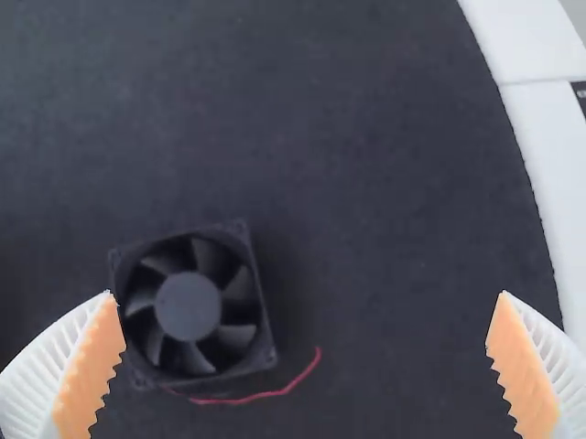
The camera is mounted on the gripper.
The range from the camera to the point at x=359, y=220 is 33.1 cm.
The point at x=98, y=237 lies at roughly 33.2 cm from the camera.
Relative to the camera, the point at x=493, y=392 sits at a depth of 30.3 cm.
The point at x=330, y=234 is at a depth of 32.9 cm.
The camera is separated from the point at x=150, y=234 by 33.2 cm.
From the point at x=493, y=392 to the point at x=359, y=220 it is 15.1 cm.
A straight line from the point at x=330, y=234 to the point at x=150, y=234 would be 12.1 cm long.
